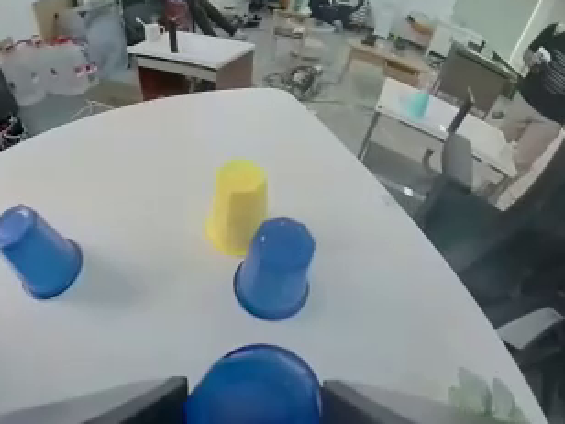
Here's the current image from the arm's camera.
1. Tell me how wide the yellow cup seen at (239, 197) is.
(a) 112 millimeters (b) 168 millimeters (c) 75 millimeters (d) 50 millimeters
(d)
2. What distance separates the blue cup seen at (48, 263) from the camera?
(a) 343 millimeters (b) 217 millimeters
(b)
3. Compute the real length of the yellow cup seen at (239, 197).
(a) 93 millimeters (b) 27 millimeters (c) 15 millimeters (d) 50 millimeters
(a)
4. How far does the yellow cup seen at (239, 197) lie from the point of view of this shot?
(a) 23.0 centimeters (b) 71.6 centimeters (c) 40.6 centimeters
(a)
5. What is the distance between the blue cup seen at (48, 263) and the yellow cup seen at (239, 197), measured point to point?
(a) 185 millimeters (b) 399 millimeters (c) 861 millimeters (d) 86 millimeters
(a)
